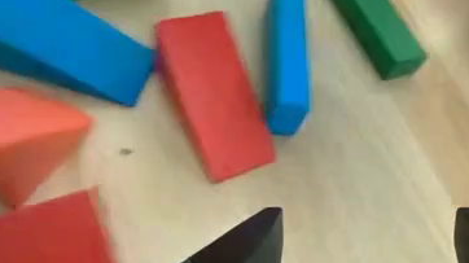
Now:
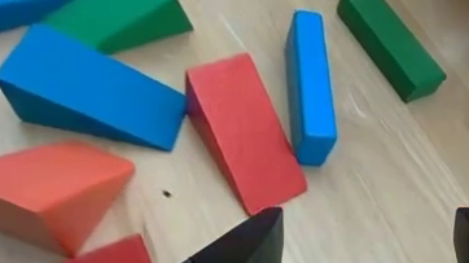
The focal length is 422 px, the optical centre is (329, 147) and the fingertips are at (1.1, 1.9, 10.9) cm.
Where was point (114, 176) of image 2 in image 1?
[69, 128]
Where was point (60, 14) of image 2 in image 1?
out of view
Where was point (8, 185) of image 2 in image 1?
out of view
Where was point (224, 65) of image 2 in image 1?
[198, 22]
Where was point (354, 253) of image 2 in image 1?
[320, 228]
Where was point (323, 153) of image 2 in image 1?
[295, 124]
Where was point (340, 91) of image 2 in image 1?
[317, 61]
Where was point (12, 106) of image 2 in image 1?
out of view
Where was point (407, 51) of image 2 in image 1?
[390, 26]
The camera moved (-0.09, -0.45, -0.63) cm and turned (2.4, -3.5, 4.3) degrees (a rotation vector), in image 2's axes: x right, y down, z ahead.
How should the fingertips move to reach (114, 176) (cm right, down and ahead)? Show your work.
Same point in image 1: (69, 128)
Lens distortion: small
Corrected for the turn = (69, 128) rotated by (-2.4, 3.5, -4.3) degrees = (103, 164)
Disparity in y = 164 - 176 = -12 px
Pixels from centre = 164 - 147 = 17 px
Depth = (focal length * move down - pixels from centre * move ahead) / disparity = (422 * (-0.45) - 17 * (-0.63)) / (-12) = (-189.9 - (-10.71)) / (-12) = -179.19 / (-12) = 14.9 cm
Right of the camera = (x - centre x) * depth / focal length = (114 - 329) * 14.9 / 422 = -7.6 cm
Down from the camera = (y - centre y) * depth / focal length = (176 - 147) * 14.9 / 422 = 1.0 cm
Offset = (right, down, depth) - fingertips = (-7.6, 1.0, 14.9) - (1.1, 1.9, 10.9) = (-8.7, -0.9, 4.0) cm
Would closing now pinch that exact spot? no
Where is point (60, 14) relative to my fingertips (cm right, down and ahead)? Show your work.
Same point in image 1: out of view, so can't triangulate
Depth by eye: about 18.8 cm
Right of the camera: about -12.2 cm
Down from the camera: about -6.0 cm
Offset = (right, down, depth) - fingertips = (-12.2, -6.0, 18.8) - (1.1, 1.9, 10.9) = (-13.3, -7.9, 7.9) cm
Would closing now pinch that exact spot? no
